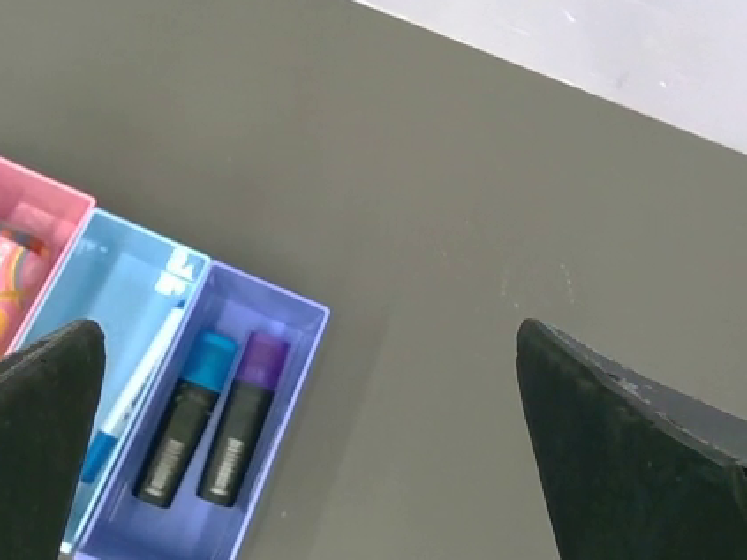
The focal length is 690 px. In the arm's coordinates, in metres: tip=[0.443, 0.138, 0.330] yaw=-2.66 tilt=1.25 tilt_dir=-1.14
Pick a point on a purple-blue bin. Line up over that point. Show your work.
Purple-blue bin: at (175, 552)
Spot straight below the gripper: (245, 450)
Error right in the image ≈ -0.037 m
Error up in the image ≈ -0.058 m
Image right, in the arm's axes = (cos(yaw), sin(yaw)) = (cos(-2.66), sin(-2.66)) = (-0.886, -0.463)
Image up, in the arm's axes = (-sin(yaw), cos(yaw)) = (0.463, -0.886)
Move = error right × image right + error up × image up = -0.037 × (-0.886, -0.463) + (-0.058) × (0.463, -0.886) = (0.006, 0.069) m
New position = tip + move = (0.443, 0.138) + (0.006, 0.069) = (0.449, 0.207) m
Distance to move = √(0.006² + 0.069²) = 0.069 m
Lined up before moving (within 0.02 m)? 0.069 ≥ 0.02, so no
